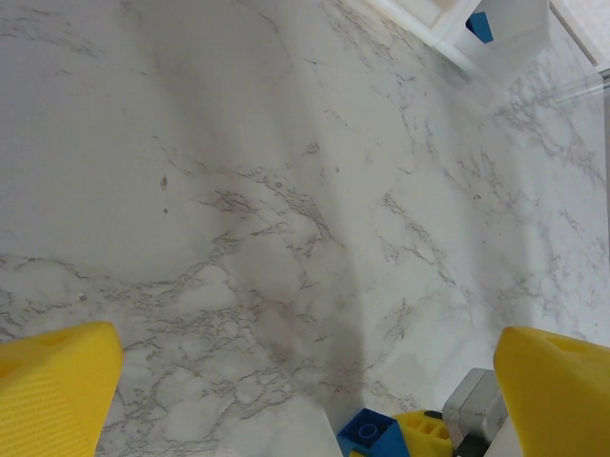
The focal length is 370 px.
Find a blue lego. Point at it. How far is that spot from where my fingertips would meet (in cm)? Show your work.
Where the fingertips would meet: at (307, 343), depth ≈ 9.5 cm
Blue lego: at (372, 433), depth ≈ 26.5 cm
Ahead = object depth - fingertip depth = 26.5 - 9.5 = 17.0 cm
Right of the fingertips ≈ 4.8 cm
Down from the fingertips ≈ 11.8 cm
Straight-line distance = √(ahead² + right² + down²) = √(17.0² + 4.8² + 11.8²) = 21.2 cm
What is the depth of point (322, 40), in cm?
30.2
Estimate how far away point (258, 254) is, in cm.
24.8
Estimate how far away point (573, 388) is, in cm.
6.8
